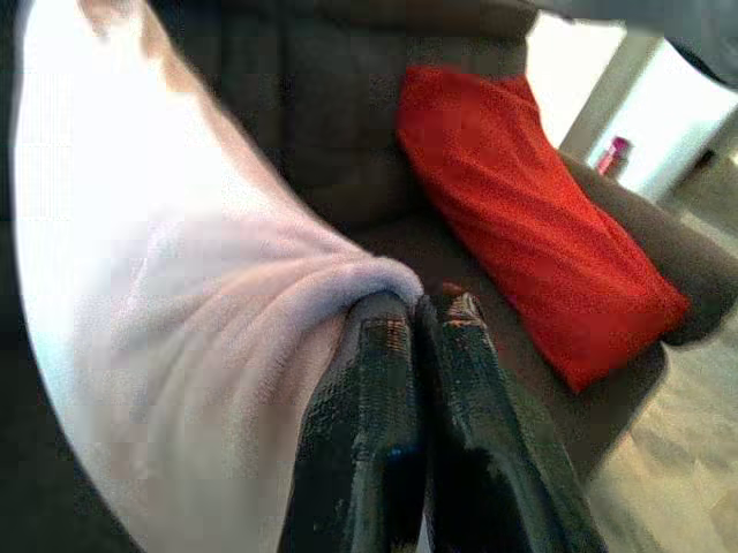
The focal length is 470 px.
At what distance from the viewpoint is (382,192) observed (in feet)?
2.778

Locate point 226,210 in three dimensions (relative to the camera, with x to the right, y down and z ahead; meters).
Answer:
(-0.045, -0.020, 0.145)

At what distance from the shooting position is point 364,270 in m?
0.091

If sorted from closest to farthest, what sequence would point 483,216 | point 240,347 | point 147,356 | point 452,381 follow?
point 452,381, point 240,347, point 147,356, point 483,216

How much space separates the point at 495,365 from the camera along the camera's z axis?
6.7 centimetres

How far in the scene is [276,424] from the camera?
8.7 centimetres

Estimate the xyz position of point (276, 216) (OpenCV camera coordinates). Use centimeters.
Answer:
(-2.9, -1.8, 13.9)

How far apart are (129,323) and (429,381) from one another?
9.8 centimetres

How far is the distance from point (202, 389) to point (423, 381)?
5.3cm

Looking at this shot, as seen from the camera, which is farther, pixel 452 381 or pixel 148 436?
pixel 148 436

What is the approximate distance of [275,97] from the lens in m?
0.628

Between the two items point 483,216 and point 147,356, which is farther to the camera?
point 483,216

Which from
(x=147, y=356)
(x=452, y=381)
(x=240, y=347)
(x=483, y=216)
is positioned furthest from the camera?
(x=483, y=216)

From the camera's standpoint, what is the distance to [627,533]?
3.717 ft

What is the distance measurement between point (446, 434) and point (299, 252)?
7.5 cm

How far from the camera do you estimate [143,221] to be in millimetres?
154

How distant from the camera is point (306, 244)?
4.99 inches

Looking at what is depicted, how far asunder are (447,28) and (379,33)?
14.9cm

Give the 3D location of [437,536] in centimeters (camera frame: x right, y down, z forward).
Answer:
(0.9, 3.7, 6.7)

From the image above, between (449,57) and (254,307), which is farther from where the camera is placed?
(449,57)

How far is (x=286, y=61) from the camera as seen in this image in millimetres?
628

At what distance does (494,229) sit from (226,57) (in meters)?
0.479

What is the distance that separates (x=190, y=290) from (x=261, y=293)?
2.9 cm
